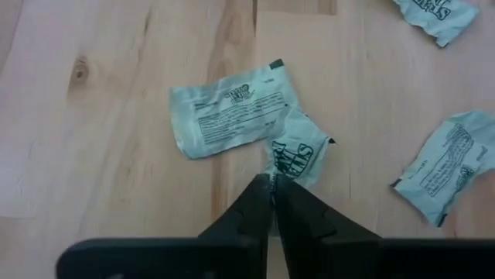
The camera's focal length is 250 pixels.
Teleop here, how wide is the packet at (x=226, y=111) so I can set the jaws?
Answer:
3.3 centimeters
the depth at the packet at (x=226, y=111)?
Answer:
11.7 centimeters
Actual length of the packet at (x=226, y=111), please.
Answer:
5.9 centimeters
